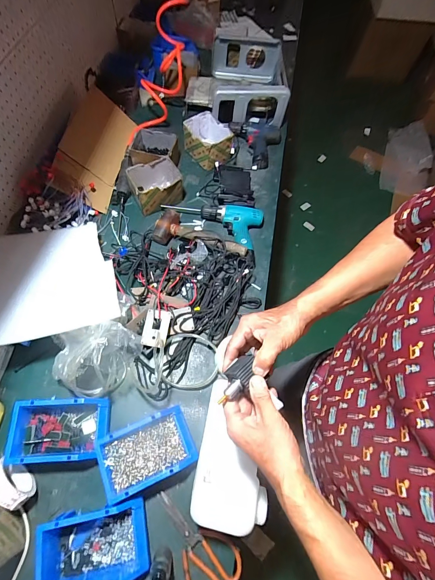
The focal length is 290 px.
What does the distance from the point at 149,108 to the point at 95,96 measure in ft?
0.736

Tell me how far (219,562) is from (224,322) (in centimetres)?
48.1

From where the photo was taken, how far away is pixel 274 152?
1045 millimetres

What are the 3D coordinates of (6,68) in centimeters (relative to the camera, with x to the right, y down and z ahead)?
(-50.9, -53.3, 65.1)

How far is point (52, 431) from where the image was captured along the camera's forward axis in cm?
58.7

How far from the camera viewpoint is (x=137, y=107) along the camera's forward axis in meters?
1.075

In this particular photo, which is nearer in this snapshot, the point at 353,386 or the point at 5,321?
the point at 353,386

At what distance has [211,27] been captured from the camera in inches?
45.82

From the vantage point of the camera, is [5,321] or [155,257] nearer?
[5,321]

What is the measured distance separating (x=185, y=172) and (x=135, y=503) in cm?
90.7

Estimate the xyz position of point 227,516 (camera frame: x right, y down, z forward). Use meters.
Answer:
(0.015, 0.387, 0.490)

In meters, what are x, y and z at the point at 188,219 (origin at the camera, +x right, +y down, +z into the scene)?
(-0.097, -0.223, 0.894)

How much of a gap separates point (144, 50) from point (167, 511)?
4.964 ft

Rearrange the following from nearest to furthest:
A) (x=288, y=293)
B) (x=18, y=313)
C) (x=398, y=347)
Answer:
(x=398, y=347) → (x=18, y=313) → (x=288, y=293)

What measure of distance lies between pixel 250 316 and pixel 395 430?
22.9 centimetres

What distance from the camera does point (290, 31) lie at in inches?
53.77

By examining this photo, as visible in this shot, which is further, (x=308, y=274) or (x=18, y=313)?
(x=308, y=274)

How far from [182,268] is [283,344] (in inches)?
16.44

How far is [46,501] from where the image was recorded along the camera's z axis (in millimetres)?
566

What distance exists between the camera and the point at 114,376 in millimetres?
652

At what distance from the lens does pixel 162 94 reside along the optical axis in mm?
1029

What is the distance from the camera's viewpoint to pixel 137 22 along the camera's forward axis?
104.5cm

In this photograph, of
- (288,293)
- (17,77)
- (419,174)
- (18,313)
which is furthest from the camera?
(419,174)
